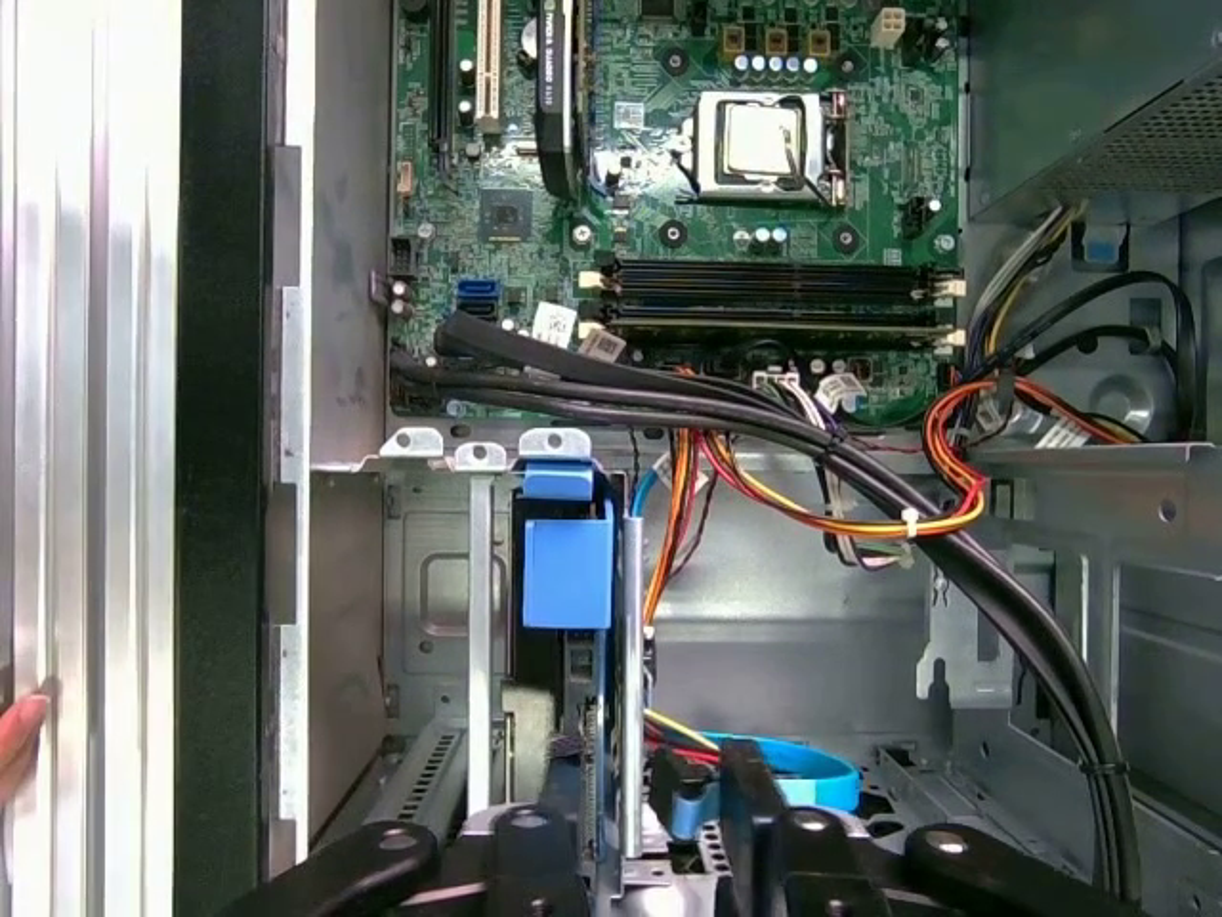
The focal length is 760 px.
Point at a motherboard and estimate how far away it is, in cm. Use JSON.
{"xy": [711, 186], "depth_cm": 31.8}
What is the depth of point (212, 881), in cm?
16.2
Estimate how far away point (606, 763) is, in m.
0.191
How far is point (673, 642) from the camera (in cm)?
33.6
